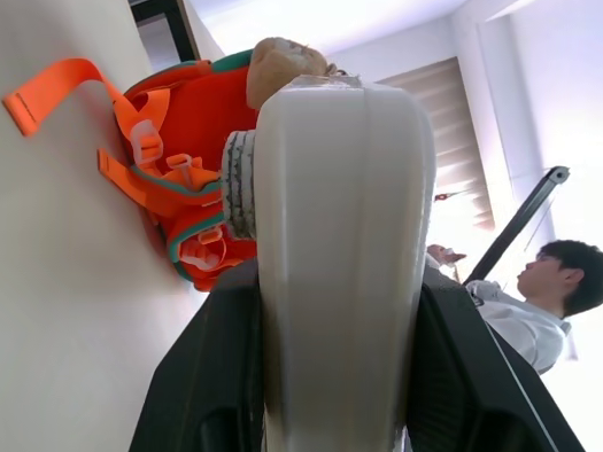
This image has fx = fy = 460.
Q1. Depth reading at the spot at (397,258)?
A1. 0.066 m from the camera.

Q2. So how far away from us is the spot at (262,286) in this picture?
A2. The spot at (262,286) sits about 0.072 m away.

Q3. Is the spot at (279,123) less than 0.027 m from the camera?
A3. Nope.

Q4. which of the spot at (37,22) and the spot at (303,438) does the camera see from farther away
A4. The spot at (37,22) lies farther out.

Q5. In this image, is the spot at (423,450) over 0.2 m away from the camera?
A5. Nope.

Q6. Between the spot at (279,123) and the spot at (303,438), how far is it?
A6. It comes to 0.054 m.

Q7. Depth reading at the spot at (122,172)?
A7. Close to 0.332 m.

